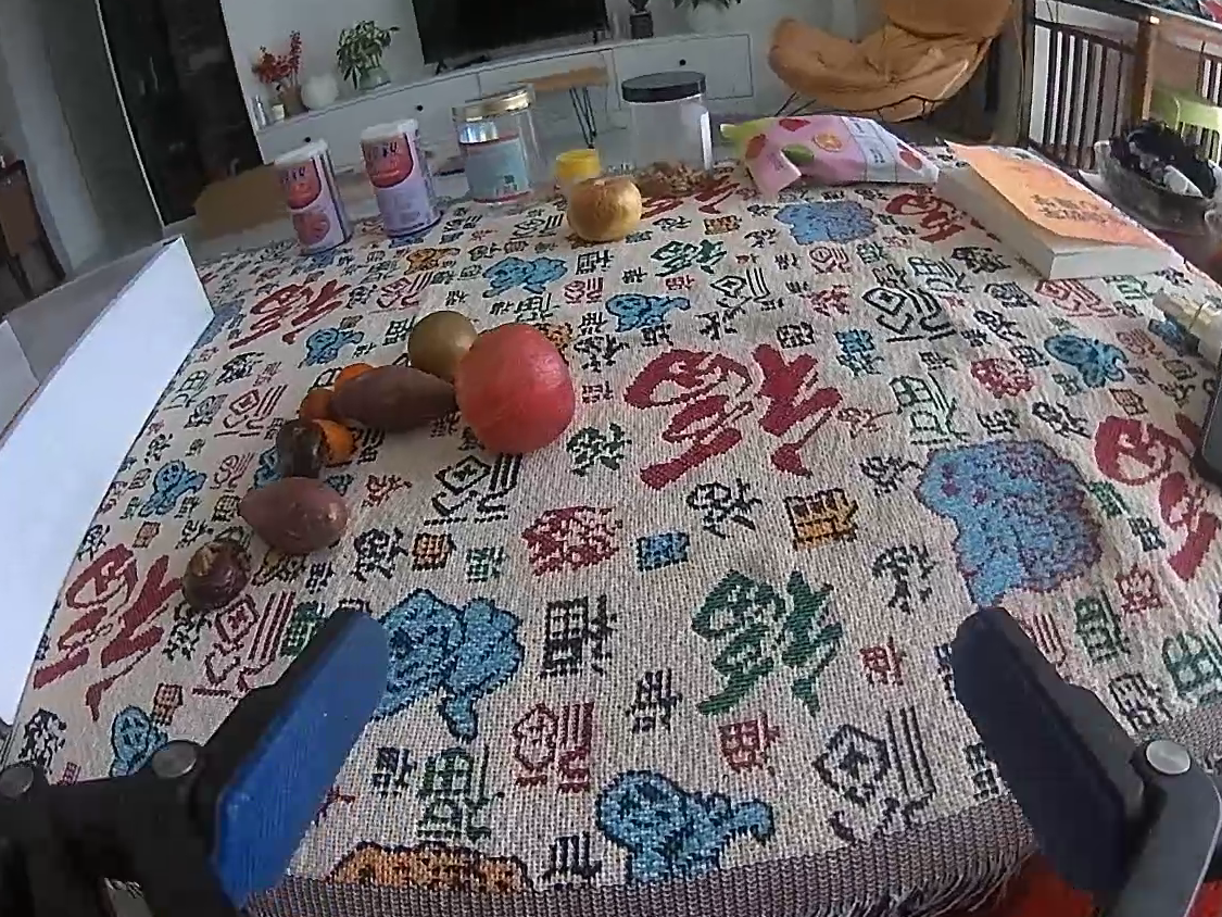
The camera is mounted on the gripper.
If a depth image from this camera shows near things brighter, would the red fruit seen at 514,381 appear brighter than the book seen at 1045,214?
yes
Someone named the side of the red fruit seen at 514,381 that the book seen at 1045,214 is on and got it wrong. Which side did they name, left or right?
left
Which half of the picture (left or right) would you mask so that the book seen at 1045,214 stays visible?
left
